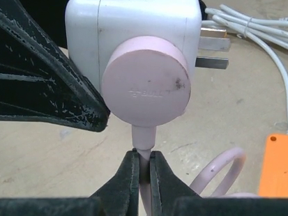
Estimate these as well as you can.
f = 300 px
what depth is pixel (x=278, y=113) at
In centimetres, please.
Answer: 35.7 centimetres.
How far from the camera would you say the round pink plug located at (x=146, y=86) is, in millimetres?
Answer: 114 millimetres.
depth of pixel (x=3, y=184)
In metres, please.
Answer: 0.376 metres.
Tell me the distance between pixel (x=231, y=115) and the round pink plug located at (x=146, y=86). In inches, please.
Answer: 10.9 inches.
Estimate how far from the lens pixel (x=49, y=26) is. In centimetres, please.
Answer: 18.8 centimetres.
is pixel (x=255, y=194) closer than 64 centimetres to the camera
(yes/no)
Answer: Yes.
